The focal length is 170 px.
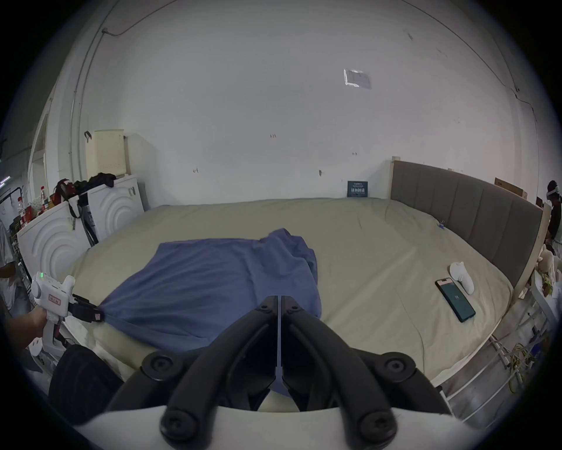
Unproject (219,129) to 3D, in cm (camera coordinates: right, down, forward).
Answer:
(-45.8, -71.4, 104.7)

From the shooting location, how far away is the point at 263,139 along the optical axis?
1.085 m

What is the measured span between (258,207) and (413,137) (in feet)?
4.714

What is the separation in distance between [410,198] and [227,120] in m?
1.379

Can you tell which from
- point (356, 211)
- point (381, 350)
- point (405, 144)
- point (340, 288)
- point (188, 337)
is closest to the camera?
point (381, 350)

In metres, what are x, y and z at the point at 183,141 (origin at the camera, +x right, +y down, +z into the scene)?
(-0.782, -0.670, 1.073)

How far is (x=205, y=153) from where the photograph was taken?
3.672 ft

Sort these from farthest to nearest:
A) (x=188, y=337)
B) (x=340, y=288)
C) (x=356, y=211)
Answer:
1. (x=356, y=211)
2. (x=340, y=288)
3. (x=188, y=337)

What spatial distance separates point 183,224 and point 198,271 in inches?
19.07

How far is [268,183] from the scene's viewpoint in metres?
1.208

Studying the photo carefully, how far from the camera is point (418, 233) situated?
0.566 m

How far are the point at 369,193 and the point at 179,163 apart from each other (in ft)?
5.168

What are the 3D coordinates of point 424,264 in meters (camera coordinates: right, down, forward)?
(0.471, 0.130, 0.403)

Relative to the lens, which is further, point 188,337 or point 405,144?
point 405,144

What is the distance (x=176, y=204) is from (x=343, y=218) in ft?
4.397

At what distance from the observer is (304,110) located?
99.3 cm

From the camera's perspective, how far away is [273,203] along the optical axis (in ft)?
3.555

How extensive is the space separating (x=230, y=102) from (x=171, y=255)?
3.620 ft

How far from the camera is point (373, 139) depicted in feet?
3.439

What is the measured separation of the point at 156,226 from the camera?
78.8 centimetres

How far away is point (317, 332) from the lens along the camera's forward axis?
6.5cm

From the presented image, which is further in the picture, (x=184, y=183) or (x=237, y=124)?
(x=184, y=183)

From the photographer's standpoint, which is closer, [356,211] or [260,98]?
[356,211]
